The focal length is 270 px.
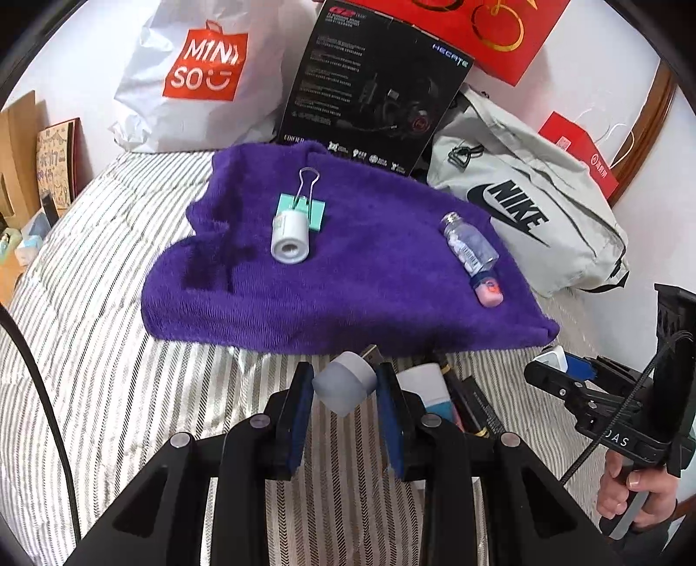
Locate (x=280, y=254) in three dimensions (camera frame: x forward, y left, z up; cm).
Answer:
(19.5, 4.8, 3.6)

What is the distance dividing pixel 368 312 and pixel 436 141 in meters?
0.345

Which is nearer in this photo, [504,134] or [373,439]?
[373,439]

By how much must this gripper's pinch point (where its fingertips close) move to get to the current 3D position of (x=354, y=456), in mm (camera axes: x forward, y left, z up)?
(10, -7, -58)

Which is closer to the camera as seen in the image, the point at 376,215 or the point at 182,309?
the point at 182,309

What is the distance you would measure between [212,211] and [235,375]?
11.3cm

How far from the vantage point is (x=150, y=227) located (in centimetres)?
18.4

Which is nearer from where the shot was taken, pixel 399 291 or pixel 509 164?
pixel 399 291

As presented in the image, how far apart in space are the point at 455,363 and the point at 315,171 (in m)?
0.235

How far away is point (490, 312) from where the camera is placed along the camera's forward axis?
10.10 inches

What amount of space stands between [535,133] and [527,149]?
31 millimetres

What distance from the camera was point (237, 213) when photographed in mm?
207

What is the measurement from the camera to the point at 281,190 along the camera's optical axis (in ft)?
0.827

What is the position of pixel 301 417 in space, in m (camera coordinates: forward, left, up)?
(0.084, 0.014, -0.039)

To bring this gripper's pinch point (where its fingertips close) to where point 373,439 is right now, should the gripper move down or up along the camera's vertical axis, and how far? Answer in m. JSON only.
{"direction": "down", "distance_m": 0.051}

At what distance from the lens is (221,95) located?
0.650ft

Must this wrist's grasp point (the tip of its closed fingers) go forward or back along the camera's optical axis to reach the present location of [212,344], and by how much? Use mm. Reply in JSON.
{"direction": "forward", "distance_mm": 22}

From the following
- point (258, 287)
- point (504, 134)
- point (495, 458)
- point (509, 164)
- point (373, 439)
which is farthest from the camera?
point (509, 164)

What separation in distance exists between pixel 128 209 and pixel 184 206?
64 mm

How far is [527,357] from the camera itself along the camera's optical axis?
24.5 centimetres

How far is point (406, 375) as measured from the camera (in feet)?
0.490

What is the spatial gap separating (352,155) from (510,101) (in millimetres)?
337

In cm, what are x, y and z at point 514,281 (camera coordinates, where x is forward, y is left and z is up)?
(27.2, -20.4, 2.5)

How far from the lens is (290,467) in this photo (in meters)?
0.063

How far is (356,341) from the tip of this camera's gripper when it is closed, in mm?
38

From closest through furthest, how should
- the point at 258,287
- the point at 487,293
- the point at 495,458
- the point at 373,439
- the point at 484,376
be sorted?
the point at 495,458 → the point at 373,439 → the point at 258,287 → the point at 484,376 → the point at 487,293

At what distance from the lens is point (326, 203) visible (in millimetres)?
267
